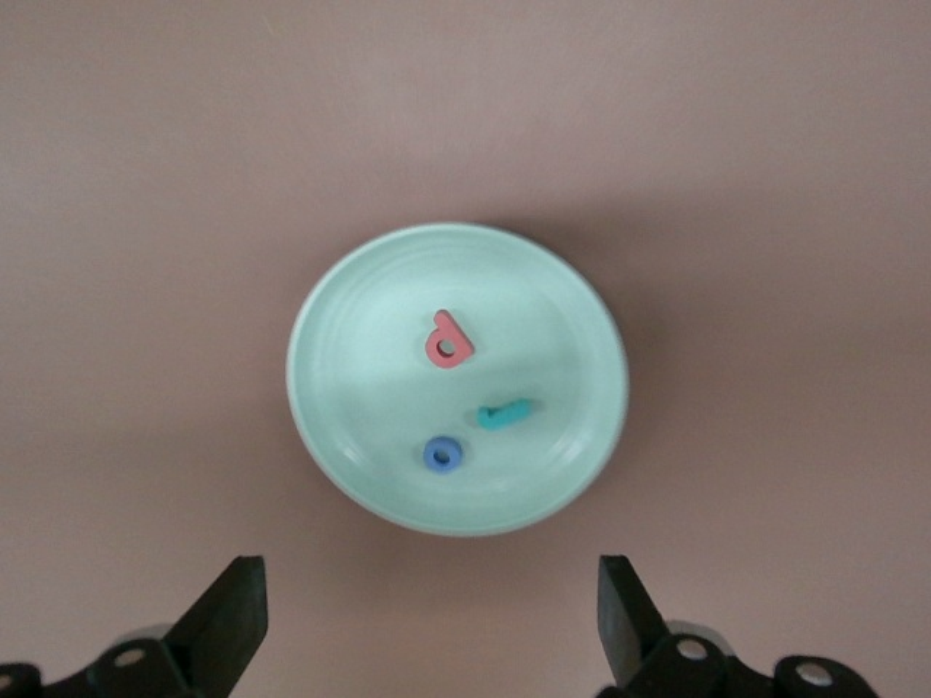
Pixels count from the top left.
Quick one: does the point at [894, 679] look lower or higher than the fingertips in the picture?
Lower
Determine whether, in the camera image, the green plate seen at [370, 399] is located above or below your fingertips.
Above
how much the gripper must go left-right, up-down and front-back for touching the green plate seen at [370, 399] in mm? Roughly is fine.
Left 54 mm / up 17 mm / forward 200 mm
